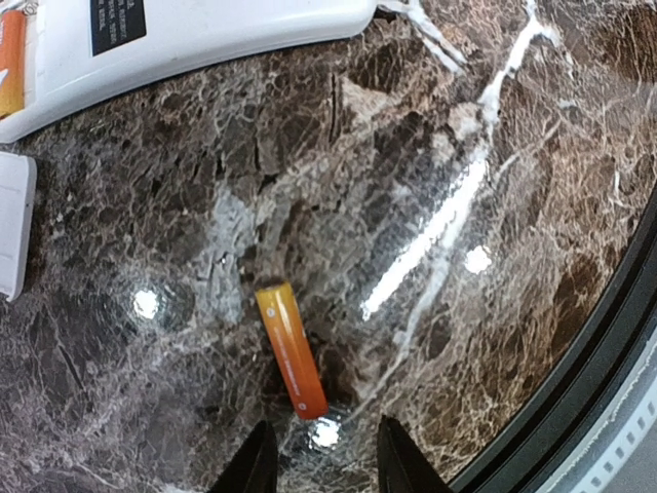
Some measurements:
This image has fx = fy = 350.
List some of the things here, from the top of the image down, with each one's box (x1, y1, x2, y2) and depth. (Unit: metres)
1. white plastic object: [0, 0, 377, 143]; 0.073 m
2. orange plastic piece: [257, 282, 328, 420]; 0.094 m

